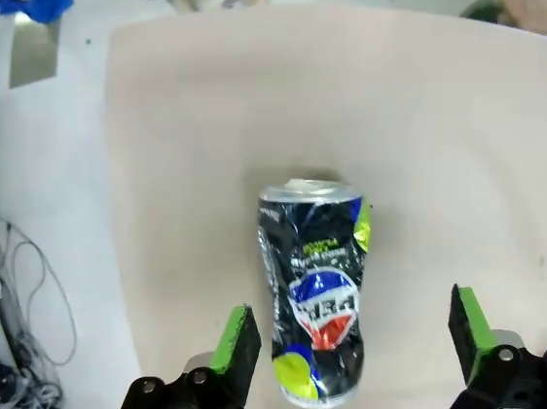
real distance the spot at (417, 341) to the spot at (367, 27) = 0.22 m
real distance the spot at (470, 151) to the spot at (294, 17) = 0.14 m
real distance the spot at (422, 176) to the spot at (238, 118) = 0.12 m
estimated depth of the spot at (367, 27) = 0.20 m
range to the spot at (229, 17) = 0.21 m
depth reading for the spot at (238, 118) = 0.22 m
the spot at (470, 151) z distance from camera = 0.21 m
